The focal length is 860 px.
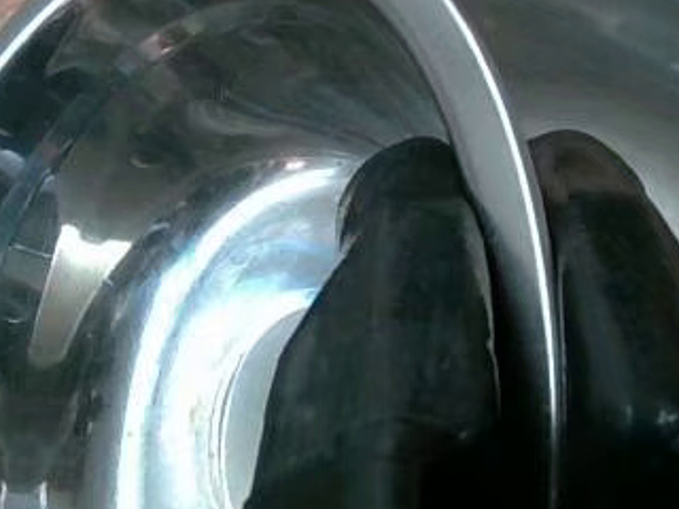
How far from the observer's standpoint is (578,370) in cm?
6.3

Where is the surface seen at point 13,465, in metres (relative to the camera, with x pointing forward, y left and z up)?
(0.163, 0.058, -0.037)

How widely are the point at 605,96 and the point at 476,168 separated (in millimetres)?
81

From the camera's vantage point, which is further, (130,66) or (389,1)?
(130,66)

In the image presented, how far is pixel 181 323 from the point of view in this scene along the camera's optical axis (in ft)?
0.537

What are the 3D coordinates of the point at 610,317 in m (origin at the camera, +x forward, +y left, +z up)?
(0.062, -0.020, -0.005)

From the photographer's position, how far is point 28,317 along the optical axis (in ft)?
0.539

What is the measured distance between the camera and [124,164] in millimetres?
158

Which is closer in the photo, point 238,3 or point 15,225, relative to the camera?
point 238,3

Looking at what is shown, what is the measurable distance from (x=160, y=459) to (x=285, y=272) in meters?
0.041

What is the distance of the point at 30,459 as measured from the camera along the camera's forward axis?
6.45 inches

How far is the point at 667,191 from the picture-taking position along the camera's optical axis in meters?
0.134

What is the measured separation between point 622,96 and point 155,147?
84 millimetres

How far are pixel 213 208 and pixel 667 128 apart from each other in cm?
8.3

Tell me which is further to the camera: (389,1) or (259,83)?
(259,83)

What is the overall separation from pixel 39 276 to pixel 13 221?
0.011m

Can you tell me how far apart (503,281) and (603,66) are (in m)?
0.087

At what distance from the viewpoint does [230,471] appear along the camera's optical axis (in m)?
0.154

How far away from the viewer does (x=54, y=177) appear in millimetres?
158

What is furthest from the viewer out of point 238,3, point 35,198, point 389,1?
point 35,198

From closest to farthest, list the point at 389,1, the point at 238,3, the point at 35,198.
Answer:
the point at 389,1, the point at 238,3, the point at 35,198

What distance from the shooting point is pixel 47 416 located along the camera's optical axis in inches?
6.50

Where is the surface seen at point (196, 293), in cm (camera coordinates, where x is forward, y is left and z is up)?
(16.3, 2.7, -0.7)
